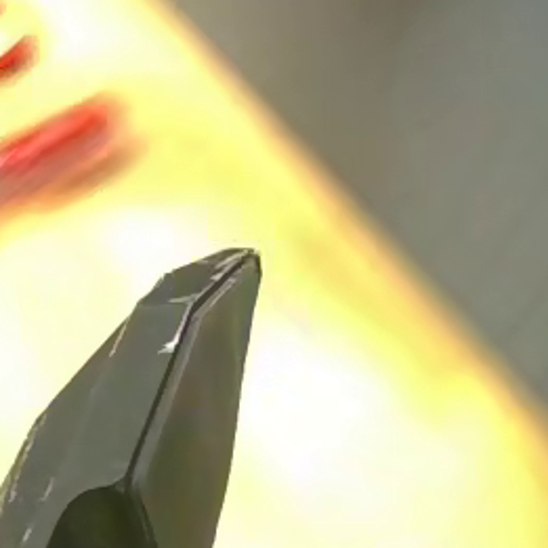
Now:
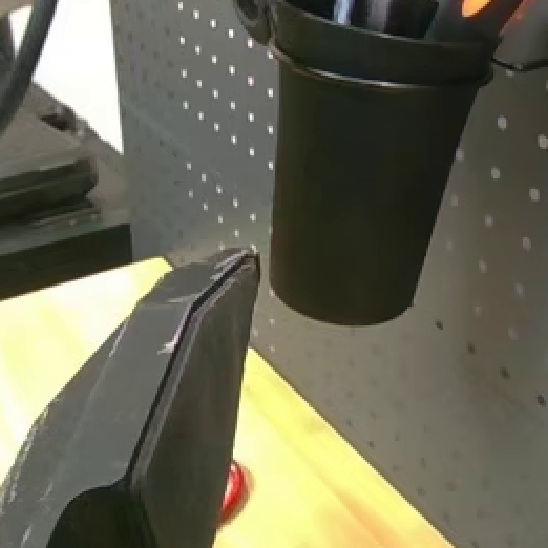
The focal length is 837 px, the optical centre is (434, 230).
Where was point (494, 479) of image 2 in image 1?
[357, 88]
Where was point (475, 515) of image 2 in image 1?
[321, 135]
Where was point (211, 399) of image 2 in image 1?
on the gripper
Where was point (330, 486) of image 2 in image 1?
[138, 85]
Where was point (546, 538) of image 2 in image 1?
[410, 161]
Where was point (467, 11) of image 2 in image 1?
out of view
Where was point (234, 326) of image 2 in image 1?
on the gripper
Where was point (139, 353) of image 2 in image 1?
on the gripper
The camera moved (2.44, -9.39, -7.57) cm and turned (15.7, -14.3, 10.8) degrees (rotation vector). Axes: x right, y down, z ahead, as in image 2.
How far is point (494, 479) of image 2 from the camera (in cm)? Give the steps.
In image 1: (357, 88)
Lens distortion: small
Corrected for the turn = (357, 88) rotated by (-15.7, 14.3, -10.8) degrees = (564, 316)
Shift in y = 316 - 479 = -163 px
Pixels from centre = 316 - 230 = 86 px
Depth = (focal length · move down - pixels from centre · move ahead) / shift = (837 · (-9.39) - 86 · (-7.57)) / (-163) = (-7859.43 - (-651.02)) / (-163) = -7208.41 / (-163) = 44.2 cm
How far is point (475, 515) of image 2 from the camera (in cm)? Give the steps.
In image 1: (321, 135)
Lens distortion: small
Corrected for the turn = (321, 135) rotated by (-15.7, 14.3, -10.8) degrees = (537, 369)
Shift in y = 369 - 515 = -146 px
Pixels from centre = 369 - 230 = 139 px
Depth = (focal length · move down - pixels from centre · move ahead) / shift = (837 · (-9.39) - 139 · (-7.57)) / (-146) = (-7859.43 - (-1052.23)) / (-146) = -6807.2 / (-146) = 46.6 cm
